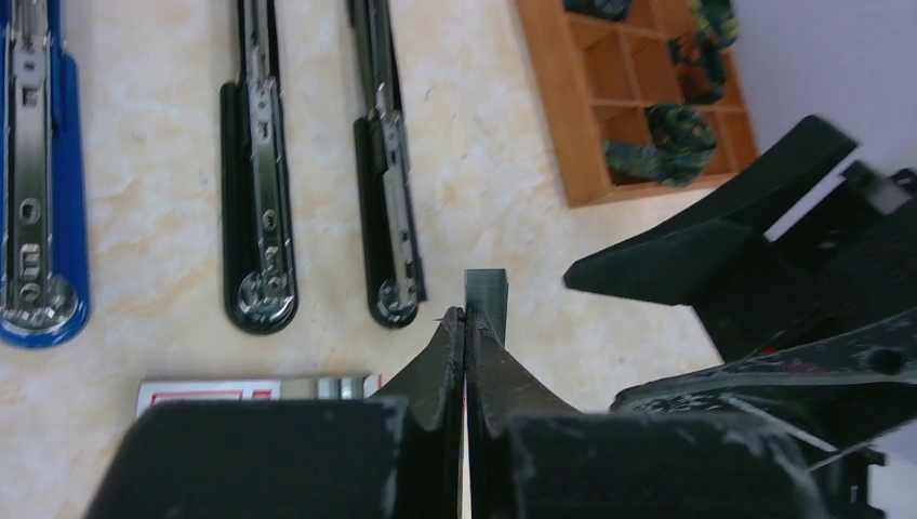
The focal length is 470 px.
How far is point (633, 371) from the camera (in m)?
0.465
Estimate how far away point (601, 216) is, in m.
0.481
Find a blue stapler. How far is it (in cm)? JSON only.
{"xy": [38, 195], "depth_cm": 21.2}
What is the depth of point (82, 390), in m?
0.227
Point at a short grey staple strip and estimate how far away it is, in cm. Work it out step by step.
Position in the image: (484, 293)
Edge pixels: (465, 306), (507, 306)
Span in pixels = 507 - 465 = 42 px
Physical span: about 1.3 cm
Depth = focal length * physical span / span in pixels = 470 * 1.3 / 42 = 14.5 cm
